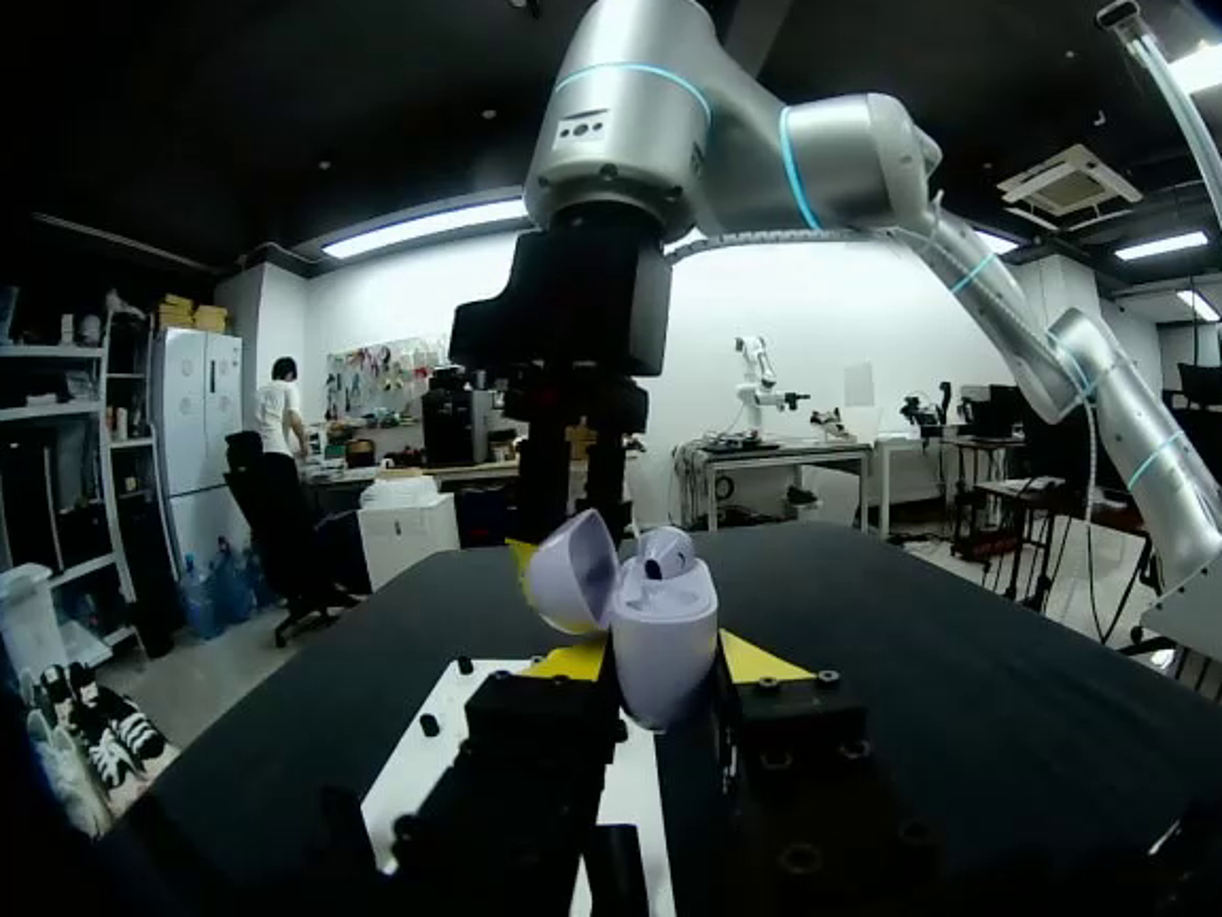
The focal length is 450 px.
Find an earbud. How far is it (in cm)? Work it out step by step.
Pixel: (667, 552)
Edges: (637, 552), (694, 552)
Span in pixels = 694 - 637 = 57 px
True span ≈ 1.5 cm
Distance from the camera = focal length * true span / span in pixels = 450 * 1.5 / 57 = 11.8 cm
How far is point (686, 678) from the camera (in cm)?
9.8
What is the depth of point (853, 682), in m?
0.273
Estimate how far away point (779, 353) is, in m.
3.125
